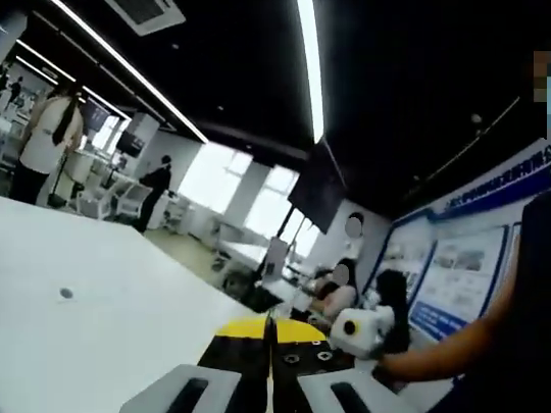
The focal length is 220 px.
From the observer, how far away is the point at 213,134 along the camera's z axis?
4.79 m

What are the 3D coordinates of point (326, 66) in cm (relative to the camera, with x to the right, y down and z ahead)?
(52.5, -144.8, 184.7)

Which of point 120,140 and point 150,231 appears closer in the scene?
point 120,140

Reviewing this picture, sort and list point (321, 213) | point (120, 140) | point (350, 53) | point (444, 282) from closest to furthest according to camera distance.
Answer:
point (321, 213) < point (444, 282) < point (350, 53) < point (120, 140)

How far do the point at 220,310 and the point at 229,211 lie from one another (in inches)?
155.02

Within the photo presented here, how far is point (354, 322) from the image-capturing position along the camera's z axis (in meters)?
0.26

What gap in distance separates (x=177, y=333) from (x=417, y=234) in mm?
3101

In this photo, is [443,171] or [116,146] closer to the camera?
[443,171]

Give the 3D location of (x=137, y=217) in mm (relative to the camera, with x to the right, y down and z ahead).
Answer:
(-1982, 147, 2637)

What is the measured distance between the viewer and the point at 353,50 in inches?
58.73

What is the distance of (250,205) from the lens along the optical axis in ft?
15.01

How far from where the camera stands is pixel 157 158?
5.08 meters

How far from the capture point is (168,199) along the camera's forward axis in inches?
151.65

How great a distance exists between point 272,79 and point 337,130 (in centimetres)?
113.5

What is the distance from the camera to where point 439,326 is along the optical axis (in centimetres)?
111.4

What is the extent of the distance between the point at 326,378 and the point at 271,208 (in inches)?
175.55

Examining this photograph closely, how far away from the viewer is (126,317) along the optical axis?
1.277 ft

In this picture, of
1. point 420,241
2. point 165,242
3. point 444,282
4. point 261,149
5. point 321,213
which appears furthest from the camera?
point 261,149

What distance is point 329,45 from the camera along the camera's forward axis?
5.092 feet

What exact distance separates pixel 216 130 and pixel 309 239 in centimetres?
289.7

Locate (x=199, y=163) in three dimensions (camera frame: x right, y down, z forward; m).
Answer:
(-1.849, -1.054, 4.971)

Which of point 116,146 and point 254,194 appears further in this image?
point 254,194

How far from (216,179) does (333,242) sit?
2.89 m
